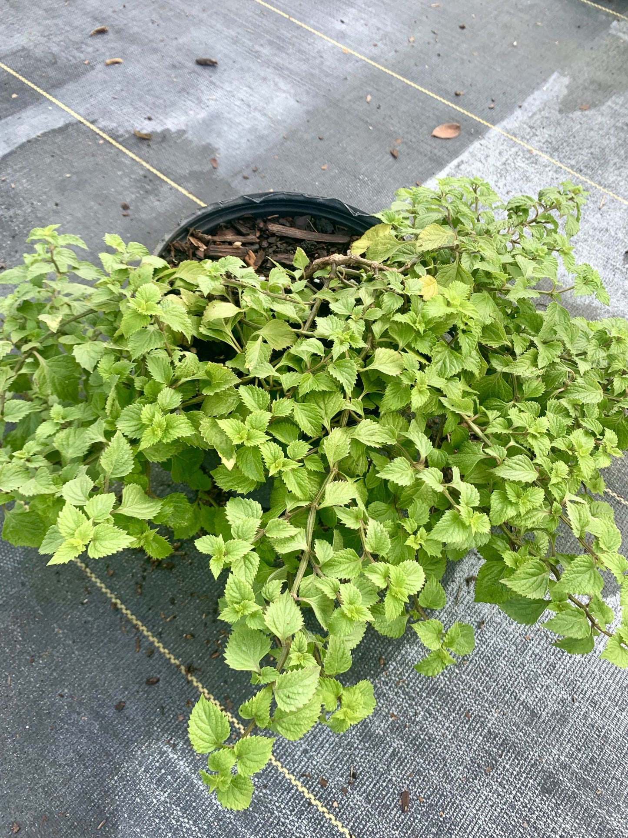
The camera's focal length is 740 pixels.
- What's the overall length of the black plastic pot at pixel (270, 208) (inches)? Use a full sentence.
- From one end to the other, the black plastic pot at pixel (270, 208) is roughly 10.9 in.
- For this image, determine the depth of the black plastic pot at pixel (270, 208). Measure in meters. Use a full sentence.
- The distance between the lens and the black plastic pot at pixel (270, 208) is 0.945 m.
